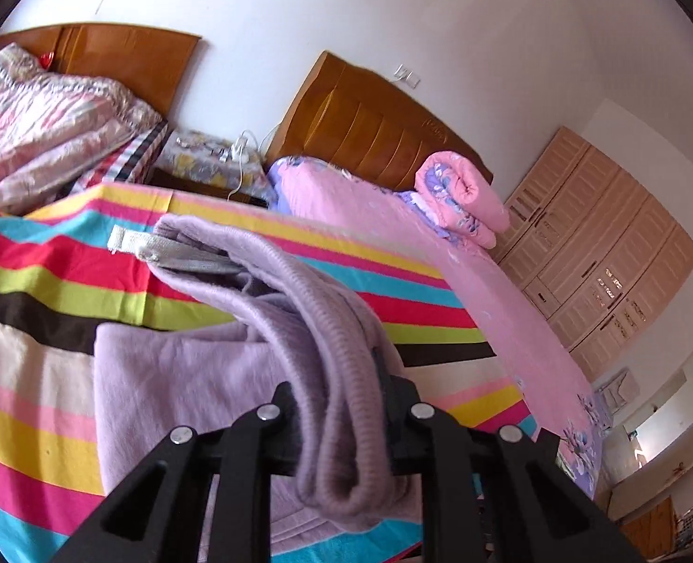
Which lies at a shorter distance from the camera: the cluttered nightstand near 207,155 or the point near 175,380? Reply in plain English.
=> the point near 175,380
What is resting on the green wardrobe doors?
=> The wardrobe doors aren't green; they are a pinkish-brown colour, and nothing is resting on them.
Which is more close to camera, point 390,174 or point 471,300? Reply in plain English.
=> Point 471,300 is the nearer one.
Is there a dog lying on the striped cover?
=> No, there isn't.
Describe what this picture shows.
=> A black gripper holds part of a soft lilac garment over a multicoloured striped surface in a bedroom with beds and a tall wardrobe.
